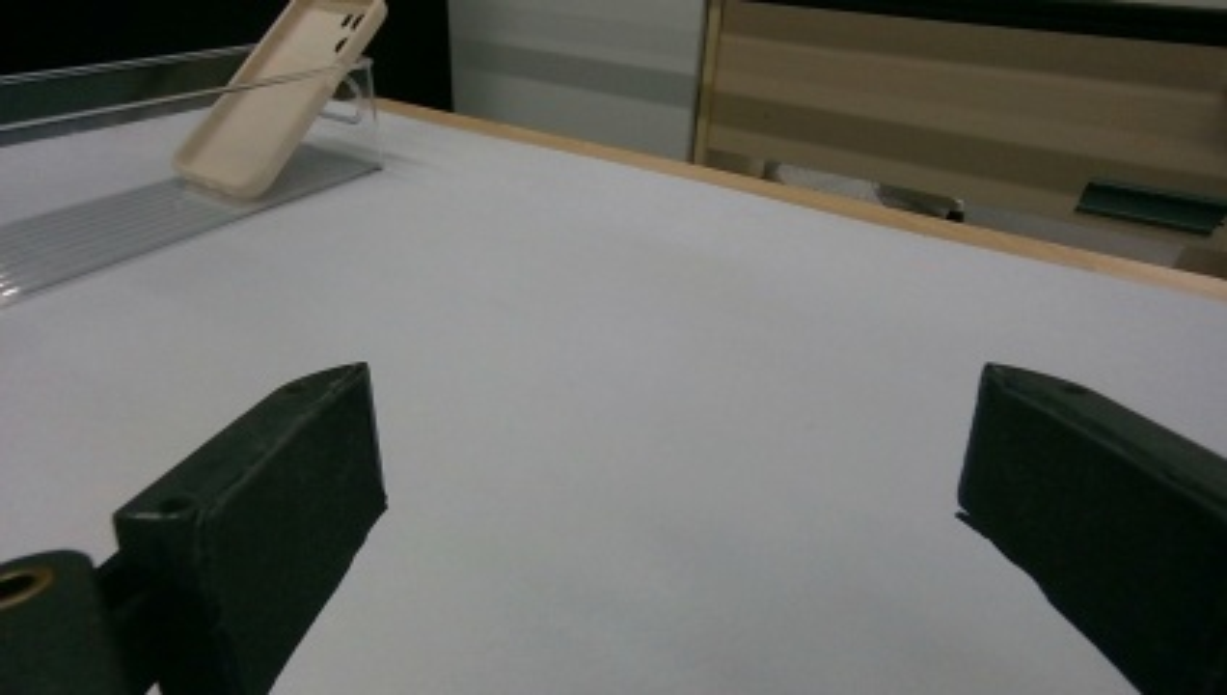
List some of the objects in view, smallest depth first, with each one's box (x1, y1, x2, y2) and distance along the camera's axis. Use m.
1. clear plastic tray: [0, 46, 382, 307]; 0.370 m
2. beige phone case: [174, 0, 388, 200]; 0.401 m

